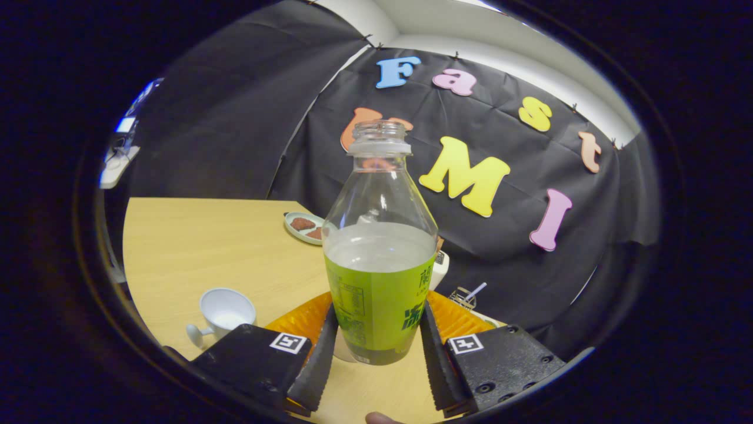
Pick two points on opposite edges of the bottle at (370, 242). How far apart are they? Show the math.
True size ≈ 5.8 cm
Edge pixels: (322, 242), (436, 242)
Size in the image = 436 - 322 = 114 px
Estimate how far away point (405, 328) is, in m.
0.098
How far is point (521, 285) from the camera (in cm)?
58.0
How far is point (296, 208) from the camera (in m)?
0.811
